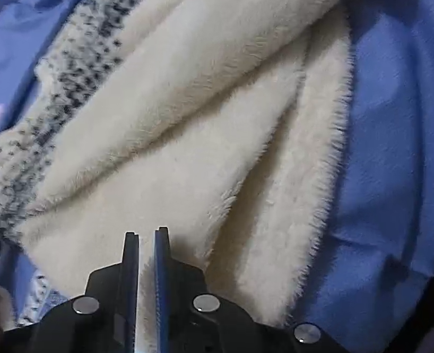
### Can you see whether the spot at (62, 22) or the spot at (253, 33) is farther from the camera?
The spot at (62, 22).

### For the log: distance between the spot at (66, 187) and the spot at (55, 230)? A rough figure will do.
Roughly 0.04 m.

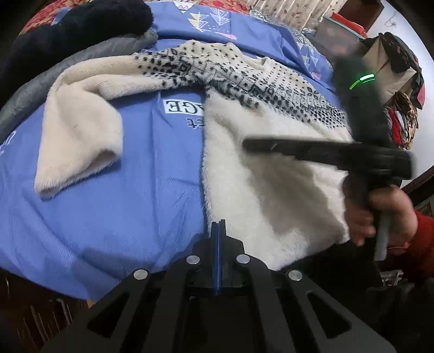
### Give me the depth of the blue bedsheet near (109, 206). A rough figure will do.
Roughly 0.13 m.

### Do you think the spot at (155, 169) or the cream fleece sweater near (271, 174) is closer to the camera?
The spot at (155, 169).

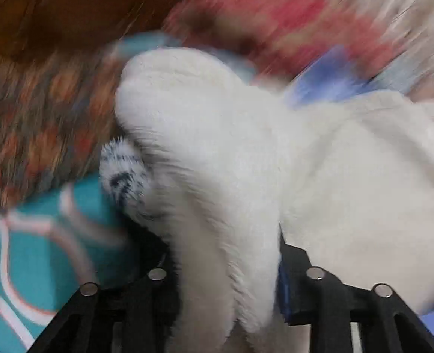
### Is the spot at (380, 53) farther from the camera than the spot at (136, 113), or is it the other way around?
The spot at (380, 53).

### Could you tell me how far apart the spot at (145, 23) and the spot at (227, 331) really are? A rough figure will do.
Roughly 0.62 m.

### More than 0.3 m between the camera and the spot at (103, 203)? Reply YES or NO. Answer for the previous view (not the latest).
NO.

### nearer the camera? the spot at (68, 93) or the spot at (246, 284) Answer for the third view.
The spot at (246, 284).

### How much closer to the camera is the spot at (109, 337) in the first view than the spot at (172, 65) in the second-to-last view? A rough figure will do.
0.14 m.

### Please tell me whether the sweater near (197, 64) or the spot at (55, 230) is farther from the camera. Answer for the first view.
The spot at (55, 230).

